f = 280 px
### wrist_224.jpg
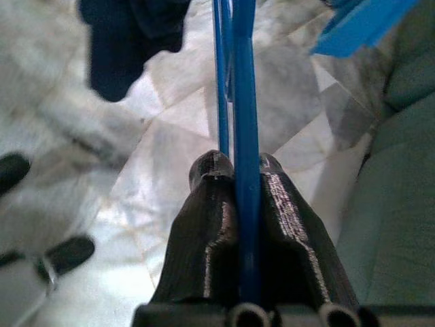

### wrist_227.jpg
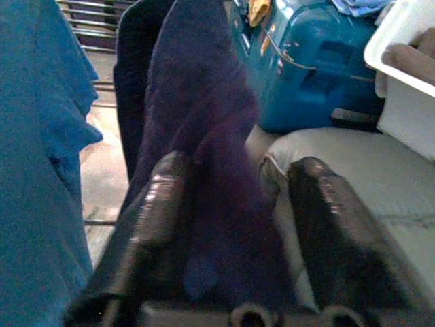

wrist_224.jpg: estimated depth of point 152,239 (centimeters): 68.4
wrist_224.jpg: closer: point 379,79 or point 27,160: point 27,160
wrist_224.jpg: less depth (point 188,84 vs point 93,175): point 93,175
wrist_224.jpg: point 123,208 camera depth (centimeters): 67.8
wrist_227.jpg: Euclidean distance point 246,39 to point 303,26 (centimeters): 21.9
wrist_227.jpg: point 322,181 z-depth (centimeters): 7.4
